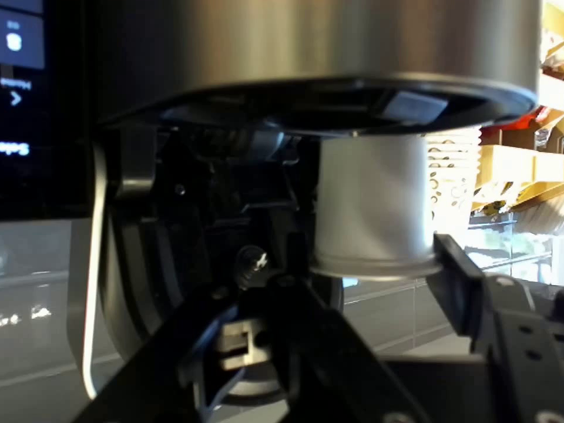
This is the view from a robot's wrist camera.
Compare point (378, 184) with point (301, 90): which one is closer to the camera?
Answer:
Point (301, 90), I think.
Compute the depth of point (497, 234) in camera coordinates. I need it in inches.
Answer:
It's about 39.6 in away.
Which one is more distant from the lens: point (369, 318) or point (24, 220)?
Answer:
Point (369, 318) is the more distant one.
From this vantage point, how far off is point (407, 223)? I need it in inches.
Answer:
Around 5.7 in.
